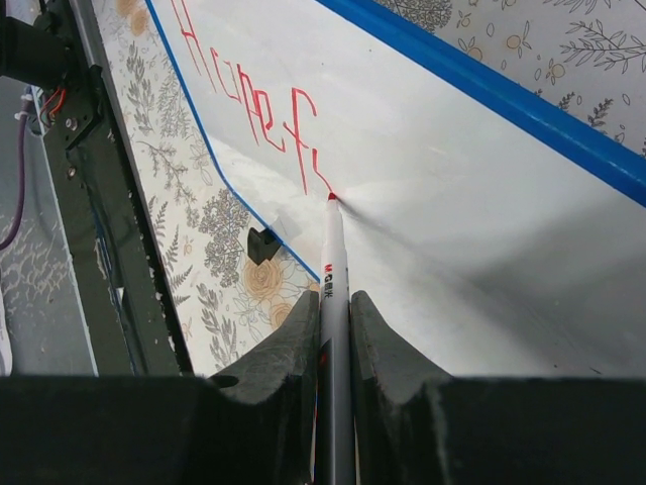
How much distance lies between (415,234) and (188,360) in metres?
0.313

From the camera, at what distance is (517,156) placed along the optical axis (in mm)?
94

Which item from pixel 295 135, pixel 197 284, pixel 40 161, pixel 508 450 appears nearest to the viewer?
pixel 508 450

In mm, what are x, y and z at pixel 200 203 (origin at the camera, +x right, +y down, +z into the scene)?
(-112, -36, 404)

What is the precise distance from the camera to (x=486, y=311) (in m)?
0.153

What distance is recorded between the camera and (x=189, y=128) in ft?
1.376

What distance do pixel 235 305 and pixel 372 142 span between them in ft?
0.866

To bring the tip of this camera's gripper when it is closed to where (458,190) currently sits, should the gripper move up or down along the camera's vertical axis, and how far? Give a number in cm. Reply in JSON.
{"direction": "up", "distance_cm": 3.5}

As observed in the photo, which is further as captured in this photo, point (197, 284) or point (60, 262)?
point (60, 262)

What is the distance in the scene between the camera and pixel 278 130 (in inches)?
7.77

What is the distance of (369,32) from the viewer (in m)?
0.109

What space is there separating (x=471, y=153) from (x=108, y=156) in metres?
0.469

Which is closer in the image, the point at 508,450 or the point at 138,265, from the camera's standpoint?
the point at 508,450

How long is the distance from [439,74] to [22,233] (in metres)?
0.631

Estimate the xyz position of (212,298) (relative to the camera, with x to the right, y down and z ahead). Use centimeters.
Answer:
(-9.7, 5.0, 38.9)

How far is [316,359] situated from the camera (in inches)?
4.16

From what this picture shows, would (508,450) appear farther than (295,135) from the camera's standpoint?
No

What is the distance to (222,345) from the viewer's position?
0.379 m

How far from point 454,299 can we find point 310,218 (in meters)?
0.097

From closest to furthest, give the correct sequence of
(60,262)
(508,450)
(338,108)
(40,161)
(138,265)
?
(508,450), (338,108), (138,265), (60,262), (40,161)

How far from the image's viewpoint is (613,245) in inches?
3.47

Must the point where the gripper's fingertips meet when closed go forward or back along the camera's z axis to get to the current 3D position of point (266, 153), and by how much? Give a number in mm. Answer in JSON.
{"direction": "forward", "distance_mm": 78}

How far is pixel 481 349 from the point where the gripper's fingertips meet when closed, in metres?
0.068

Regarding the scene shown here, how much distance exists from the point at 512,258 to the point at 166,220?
0.369 metres

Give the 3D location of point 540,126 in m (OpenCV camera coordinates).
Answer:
(0.043, -0.023, 0.084)

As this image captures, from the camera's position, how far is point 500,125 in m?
0.093

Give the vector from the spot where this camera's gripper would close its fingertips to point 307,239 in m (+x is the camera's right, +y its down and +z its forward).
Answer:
(-0.014, -0.021, 0.118)
